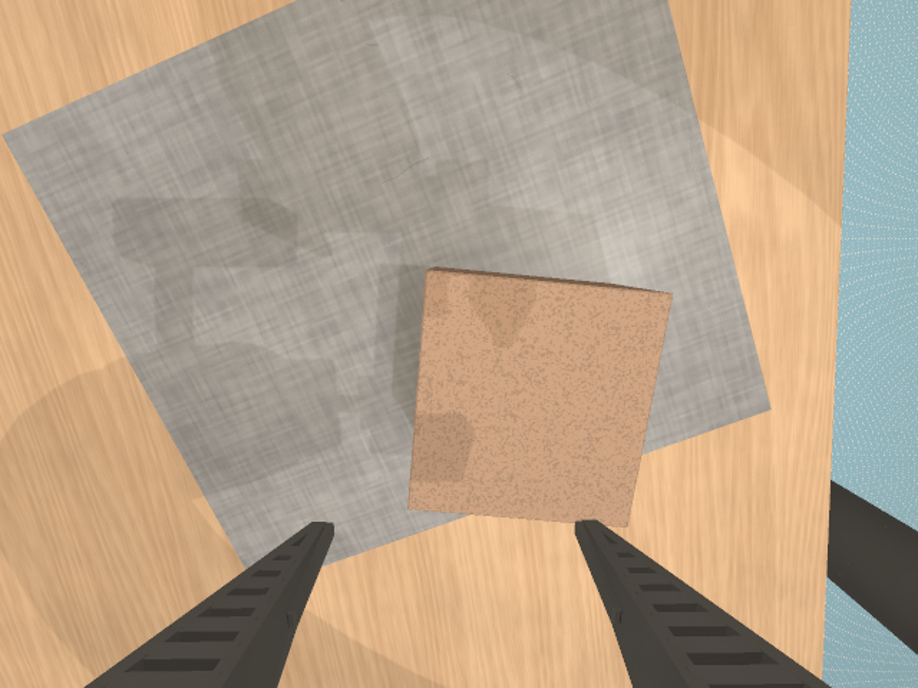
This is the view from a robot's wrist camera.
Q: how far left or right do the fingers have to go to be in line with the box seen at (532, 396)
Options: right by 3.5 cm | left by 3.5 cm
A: right by 3.5 cm
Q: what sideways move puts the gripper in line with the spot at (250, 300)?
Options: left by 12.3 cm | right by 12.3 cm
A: left by 12.3 cm
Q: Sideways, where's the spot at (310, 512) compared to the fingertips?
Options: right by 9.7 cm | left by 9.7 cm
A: left by 9.7 cm
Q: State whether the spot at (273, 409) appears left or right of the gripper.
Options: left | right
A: left
